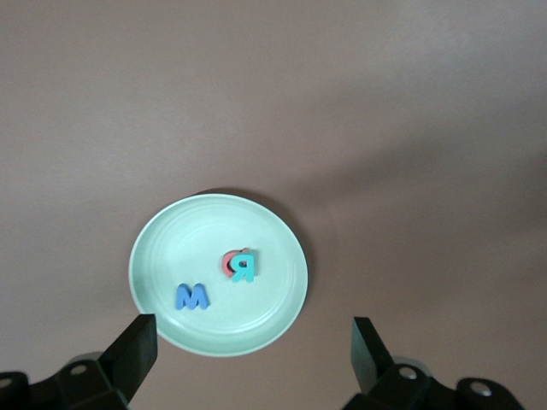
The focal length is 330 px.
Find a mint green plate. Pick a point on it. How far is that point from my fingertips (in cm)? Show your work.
Where the fingertips would meet: pixel (255, 333), depth ≈ 16.4 cm
Mint green plate: pixel (179, 248), depth ≈ 38.2 cm
Ahead = object depth − fingertip depth = 38.2 − 16.4 = 21.8 cm
Right of the fingertips ≈ -10.1 cm
Down from the fingertips ≈ -1.7 cm
Straight-line distance = √(ahead² + right² + down²) = √(21.8² + (-10.1)² + (-1.7)²) = 24.1 cm
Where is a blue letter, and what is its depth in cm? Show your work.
Position in the image: (189, 298)
Edge pixels: (176, 296), (207, 296)
Span in the image = 207 − 176 = 31 px
True span ≈ 3.6 cm
Distance = focal length × true span / span in the image = 330 × 3.6 / 31 = 38.3 cm
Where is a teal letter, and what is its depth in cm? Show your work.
Position in the image: (242, 264)
Edge pixels: (242, 253), (242, 278)
Span in the image = 278 − 253 = 25 px
True span ≈ 2.9 cm
Distance = focal length × true span / span in the image = 330 × 2.9 / 25 = 38.3 cm
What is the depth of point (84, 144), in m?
0.357
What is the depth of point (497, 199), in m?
0.378
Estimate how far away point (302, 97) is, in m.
0.348
